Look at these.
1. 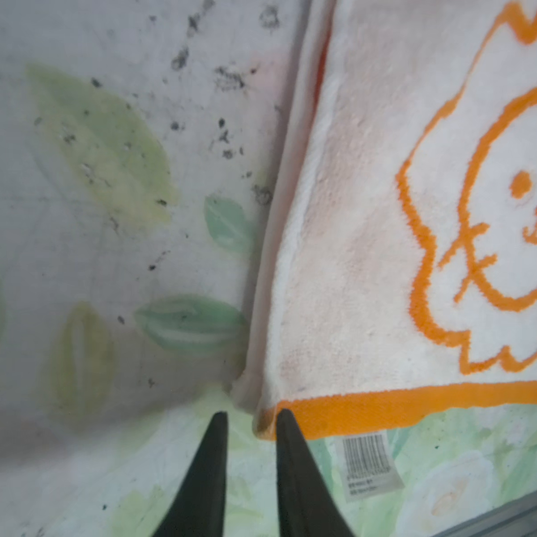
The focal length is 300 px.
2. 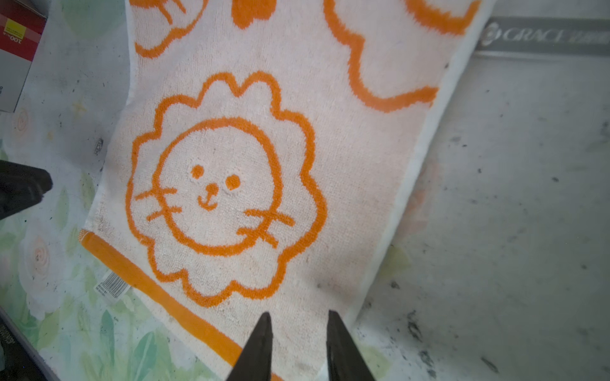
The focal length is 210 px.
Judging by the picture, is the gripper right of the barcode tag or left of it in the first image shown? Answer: Left.
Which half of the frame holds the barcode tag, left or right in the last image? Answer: Left.
